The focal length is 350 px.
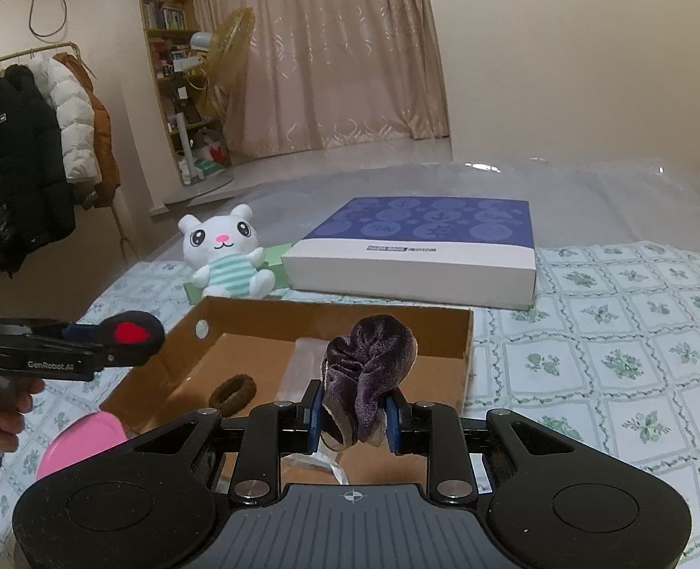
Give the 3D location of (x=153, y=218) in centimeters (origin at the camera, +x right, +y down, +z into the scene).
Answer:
(-103.0, -35.7, 158.2)

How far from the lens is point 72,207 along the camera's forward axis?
2.743ft

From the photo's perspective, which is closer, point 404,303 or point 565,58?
point 404,303

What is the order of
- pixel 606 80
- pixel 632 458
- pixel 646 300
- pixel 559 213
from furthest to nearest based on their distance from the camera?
pixel 606 80, pixel 559 213, pixel 646 300, pixel 632 458

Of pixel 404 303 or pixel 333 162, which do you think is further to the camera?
pixel 333 162

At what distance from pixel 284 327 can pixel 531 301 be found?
0.987 feet

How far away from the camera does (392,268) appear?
1.447 ft

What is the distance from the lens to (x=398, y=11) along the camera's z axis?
140.0 centimetres

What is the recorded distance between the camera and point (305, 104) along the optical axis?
184.7cm

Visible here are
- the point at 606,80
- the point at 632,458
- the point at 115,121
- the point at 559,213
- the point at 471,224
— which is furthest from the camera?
the point at 115,121

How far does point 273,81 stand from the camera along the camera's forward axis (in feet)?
5.966

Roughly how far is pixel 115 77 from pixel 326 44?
3.806 ft

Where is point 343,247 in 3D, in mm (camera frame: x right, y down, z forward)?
(-10, -53, 494)

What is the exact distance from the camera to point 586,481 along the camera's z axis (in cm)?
5.2

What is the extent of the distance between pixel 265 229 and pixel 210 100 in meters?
1.643

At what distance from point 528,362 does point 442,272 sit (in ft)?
0.500

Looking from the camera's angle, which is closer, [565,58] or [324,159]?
[565,58]

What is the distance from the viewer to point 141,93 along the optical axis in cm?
136.7

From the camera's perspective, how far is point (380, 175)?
1037 mm

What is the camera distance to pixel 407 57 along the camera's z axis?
1531 millimetres

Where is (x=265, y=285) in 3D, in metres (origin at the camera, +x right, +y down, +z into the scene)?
(-0.122, 0.001, 0.494)

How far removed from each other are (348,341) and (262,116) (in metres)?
2.172

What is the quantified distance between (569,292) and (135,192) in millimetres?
1810
